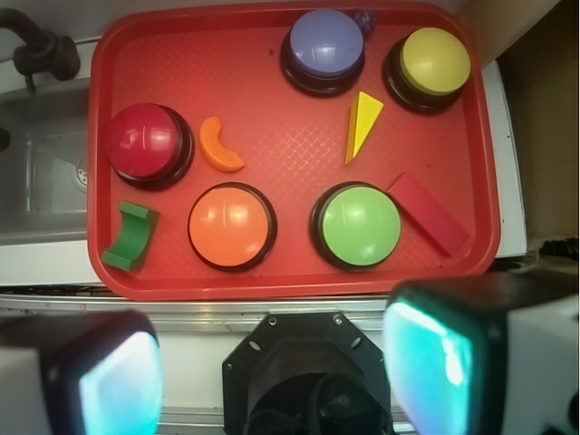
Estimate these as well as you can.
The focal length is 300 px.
What is the depth value of the purple domed button at x=326, y=43 (cm)? No need to be exact. Number only. 28
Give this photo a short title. Colorful buttons and blocks on a tray
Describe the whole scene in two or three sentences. A red tray with rounded corners sits beside a metal sink with a dark faucet, and it holds red, orange, green, yellow and purple domed buttons on black bases. Between them lie a few colored pieces, including a yellow wedge, a green block with a curved cutout, an orange curved piece and a flat red block. Along the bottom edge are dark gripper parts with two glowing blue-green pads.
what is distance between the surface at x=77, y=297 and the red plastic tray at x=271, y=277
(Unit: cm) No need to be exact. Number only. 20
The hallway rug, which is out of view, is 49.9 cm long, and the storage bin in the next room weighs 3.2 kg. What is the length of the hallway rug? The hallway rug is 49.9 cm long.
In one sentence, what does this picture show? A red tray seen from above holds five domed buttons in different colors along with several small colored blocks.
What distance separates the small solid yellow wedge block at x=365, y=122 from the camera (cm)? No need to be exact. Number only. 28
